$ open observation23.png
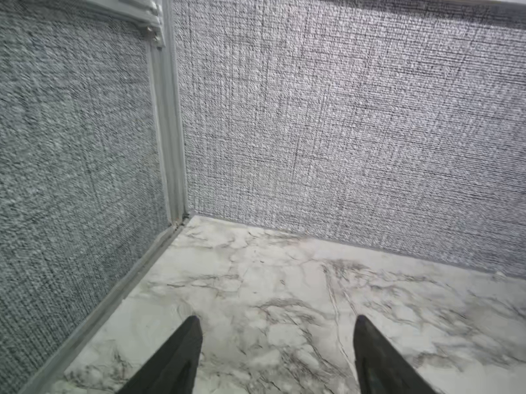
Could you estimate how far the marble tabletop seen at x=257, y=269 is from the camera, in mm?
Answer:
Looks like 437mm.
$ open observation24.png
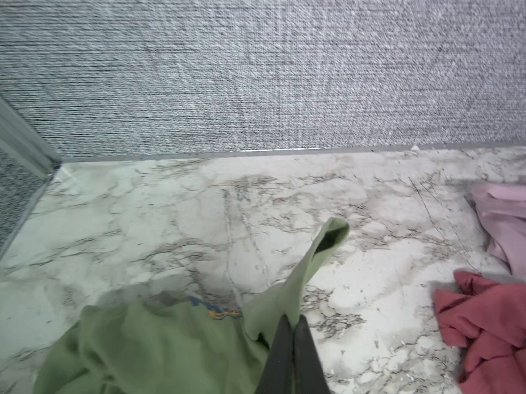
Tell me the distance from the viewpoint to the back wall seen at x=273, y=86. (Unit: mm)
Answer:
About 422mm from the camera.
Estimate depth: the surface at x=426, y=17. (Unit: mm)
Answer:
I'd estimate 330mm.
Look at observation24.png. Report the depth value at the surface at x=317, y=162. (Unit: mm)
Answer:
Depth: 464mm.
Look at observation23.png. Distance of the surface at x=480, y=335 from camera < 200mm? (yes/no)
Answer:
No
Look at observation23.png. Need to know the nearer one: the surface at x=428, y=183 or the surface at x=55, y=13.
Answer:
Going with the surface at x=55, y=13.
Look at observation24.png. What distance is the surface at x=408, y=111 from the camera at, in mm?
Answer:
Estimated at 449mm.
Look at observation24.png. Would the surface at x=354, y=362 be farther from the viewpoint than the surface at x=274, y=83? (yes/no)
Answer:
No
